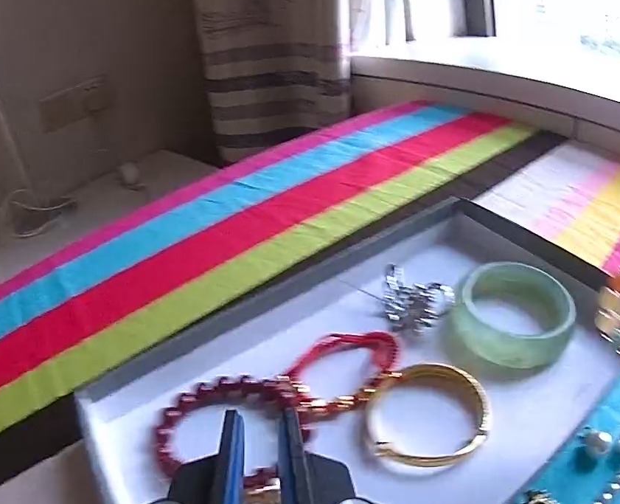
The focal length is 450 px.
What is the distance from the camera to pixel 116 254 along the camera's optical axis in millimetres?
396

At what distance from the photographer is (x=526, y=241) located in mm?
291

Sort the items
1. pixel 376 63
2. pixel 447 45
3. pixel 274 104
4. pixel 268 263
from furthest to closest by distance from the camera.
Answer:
pixel 274 104 → pixel 447 45 → pixel 376 63 → pixel 268 263

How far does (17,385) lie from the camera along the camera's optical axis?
263 millimetres

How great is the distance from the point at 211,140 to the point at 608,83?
985 mm

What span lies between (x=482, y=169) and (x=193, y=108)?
900mm

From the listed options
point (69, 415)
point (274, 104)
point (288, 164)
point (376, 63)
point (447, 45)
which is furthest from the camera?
point (274, 104)

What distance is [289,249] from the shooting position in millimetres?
364

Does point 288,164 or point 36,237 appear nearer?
point 288,164

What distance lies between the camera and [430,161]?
480 mm

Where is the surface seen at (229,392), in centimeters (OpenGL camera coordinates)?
(-4.3, -7.5, -23.4)

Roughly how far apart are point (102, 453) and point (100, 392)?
42mm

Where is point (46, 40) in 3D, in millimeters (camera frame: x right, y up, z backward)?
(-577, 508, -834)

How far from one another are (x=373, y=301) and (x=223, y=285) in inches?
4.44

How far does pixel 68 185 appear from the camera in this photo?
985 millimetres

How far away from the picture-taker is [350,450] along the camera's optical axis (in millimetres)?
201

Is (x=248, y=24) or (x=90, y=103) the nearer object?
(x=248, y=24)

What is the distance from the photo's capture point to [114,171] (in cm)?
105.0

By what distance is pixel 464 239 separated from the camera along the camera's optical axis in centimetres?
33.5

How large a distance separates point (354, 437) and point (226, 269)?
184mm

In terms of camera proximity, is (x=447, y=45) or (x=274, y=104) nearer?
(x=447, y=45)

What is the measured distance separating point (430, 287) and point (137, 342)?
195 millimetres

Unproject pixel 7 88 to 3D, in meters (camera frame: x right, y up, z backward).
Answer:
(-0.657, 0.395, -0.813)
